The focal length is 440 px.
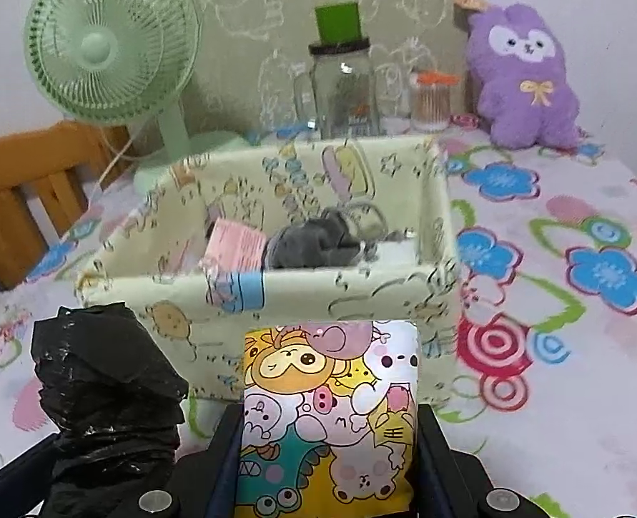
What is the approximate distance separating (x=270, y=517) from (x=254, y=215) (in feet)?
0.877

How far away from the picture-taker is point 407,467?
9.1cm

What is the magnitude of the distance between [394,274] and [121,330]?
104 mm

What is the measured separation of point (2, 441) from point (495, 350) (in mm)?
354

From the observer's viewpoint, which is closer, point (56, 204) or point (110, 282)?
point (110, 282)

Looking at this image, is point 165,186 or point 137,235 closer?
point 137,235

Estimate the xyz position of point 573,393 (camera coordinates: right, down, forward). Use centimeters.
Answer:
(14.6, 7.4, 21.3)

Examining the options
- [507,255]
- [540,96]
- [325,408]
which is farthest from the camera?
[540,96]

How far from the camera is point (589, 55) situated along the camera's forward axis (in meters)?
0.531

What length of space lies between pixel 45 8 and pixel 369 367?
0.508 meters

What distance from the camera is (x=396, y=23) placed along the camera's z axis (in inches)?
21.91

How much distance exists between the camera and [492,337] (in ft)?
0.853

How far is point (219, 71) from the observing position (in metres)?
0.619

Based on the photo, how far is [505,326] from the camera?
0.265 metres

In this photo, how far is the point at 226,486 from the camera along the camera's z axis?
83mm

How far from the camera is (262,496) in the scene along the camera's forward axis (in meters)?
0.090

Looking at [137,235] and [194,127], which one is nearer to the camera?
[137,235]

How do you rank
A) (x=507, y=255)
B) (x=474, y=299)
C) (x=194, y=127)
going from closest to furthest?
(x=474, y=299), (x=507, y=255), (x=194, y=127)

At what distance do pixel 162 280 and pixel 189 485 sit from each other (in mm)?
129

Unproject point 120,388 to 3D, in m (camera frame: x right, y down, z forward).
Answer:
(-0.062, 0.039, 0.122)

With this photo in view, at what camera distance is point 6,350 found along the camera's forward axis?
332mm

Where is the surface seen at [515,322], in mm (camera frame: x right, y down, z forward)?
(129, 39, 266)

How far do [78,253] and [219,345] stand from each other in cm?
33.5
